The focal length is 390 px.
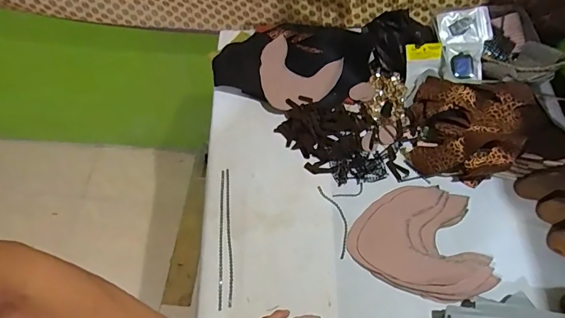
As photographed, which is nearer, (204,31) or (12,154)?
(204,31)

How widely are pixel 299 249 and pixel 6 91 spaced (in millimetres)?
1315

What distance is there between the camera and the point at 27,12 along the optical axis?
98.9 centimetres

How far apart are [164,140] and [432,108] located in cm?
115.3

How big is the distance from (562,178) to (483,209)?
13.7 cm

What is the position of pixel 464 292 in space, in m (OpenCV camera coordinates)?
(0.282, 0.207, 0.606)

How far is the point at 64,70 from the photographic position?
48.89 inches

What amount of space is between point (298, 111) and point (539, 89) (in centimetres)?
47.7

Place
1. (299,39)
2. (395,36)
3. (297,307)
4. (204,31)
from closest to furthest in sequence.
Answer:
(297,307) < (395,36) < (299,39) < (204,31)

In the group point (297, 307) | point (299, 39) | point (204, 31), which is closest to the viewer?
point (297, 307)

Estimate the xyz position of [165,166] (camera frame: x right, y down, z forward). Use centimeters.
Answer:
(-48.9, 3.0, 164.0)

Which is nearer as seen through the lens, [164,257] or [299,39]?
[299,39]

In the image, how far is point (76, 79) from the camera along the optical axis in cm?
128.3

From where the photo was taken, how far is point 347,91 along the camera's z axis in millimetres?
786

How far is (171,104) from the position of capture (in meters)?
1.395

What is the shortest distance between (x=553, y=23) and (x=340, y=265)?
2.581ft

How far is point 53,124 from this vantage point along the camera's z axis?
61.55 inches

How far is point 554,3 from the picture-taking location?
87.8 centimetres

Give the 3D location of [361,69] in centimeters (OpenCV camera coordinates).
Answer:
(16.1, -18.2, 79.6)

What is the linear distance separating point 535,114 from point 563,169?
0.105m

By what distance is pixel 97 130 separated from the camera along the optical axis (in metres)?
1.548

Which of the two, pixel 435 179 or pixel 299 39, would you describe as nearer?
pixel 435 179

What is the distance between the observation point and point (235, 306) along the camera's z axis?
604mm
